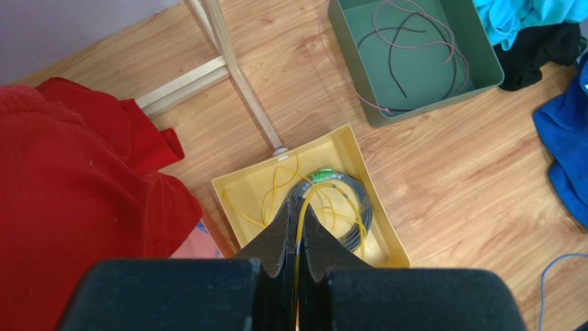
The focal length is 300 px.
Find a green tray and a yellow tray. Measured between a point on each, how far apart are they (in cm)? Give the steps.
Green tray: pixel (353, 65), depth ≈ 42.2 cm
Yellow tray: pixel (241, 187), depth ≈ 41.5 cm
Difference in the image plane ≈ 23.3 cm
Depth difference = 42.2 - 41.5 = 0.7 cm
Distance = √(difference in the image plane² + depth difference²) = √(23.3² + 0.7²) = 23.3 cm
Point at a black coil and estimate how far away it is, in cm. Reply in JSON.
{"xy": [367, 211], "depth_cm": 40.6}
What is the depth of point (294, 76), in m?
0.44
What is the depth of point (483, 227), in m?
0.43
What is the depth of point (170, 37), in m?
0.44
